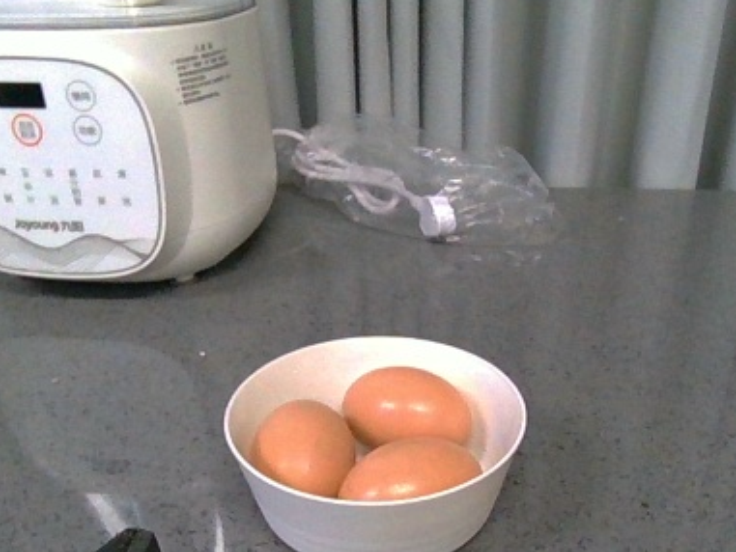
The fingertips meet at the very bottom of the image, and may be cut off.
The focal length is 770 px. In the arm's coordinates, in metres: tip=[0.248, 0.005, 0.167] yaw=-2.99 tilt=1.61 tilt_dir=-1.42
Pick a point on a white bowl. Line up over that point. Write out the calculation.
White bowl: at (340, 533)
Spot straight below the gripper: below the picture
Error right in the picture: about -0.031 m
Error up in the picture: about 0.137 m
Picture right, in the arm's axes = (cos(yaw), sin(yaw)) = (cos(-2.99), sin(-2.99)) = (-0.989, -0.151)
Picture up, in the arm's axes = (-sin(yaw), cos(yaw)) = (0.151, -0.989)
Move = error right * picture right + error up * picture up = -0.031 * (-0.989, -0.151) + 0.137 * (0.151, -0.989) = (0.051, -0.131) m
Goal = tip + move = (0.248, 0.005) + (0.051, -0.131) = (0.299, -0.126) m
Distance to move = sqrt(0.051^2 + (-0.131)^2) = 0.141 m
Already lined up (within 0.02 m)? 0.141 >= 0.02, so no
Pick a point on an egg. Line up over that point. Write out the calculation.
Egg: at (418, 466)
Spot straight below the gripper: below the picture
Error right in the picture: about -0.003 m
Error up in the picture: about 0.153 m
Picture right, in the arm's axes = (cos(yaw), sin(yaw)) = (cos(-2.99), sin(-2.99)) = (-0.989, -0.151)
Picture up, in the arm's axes = (-sin(yaw), cos(yaw)) = (0.151, -0.989)
Move = error right * picture right + error up * picture up = -0.003 * (-0.989, -0.151) + 0.153 * (0.151, -0.989) = (0.026, -0.151) m
Goal = tip + move = (0.248, 0.005) + (0.026, -0.151) = (0.274, -0.146) m
Distance to move = sqrt(0.026^2 + (-0.151)^2) = 0.153 m
Already lined up (within 0.02 m)? 0.153 >= 0.02, so no
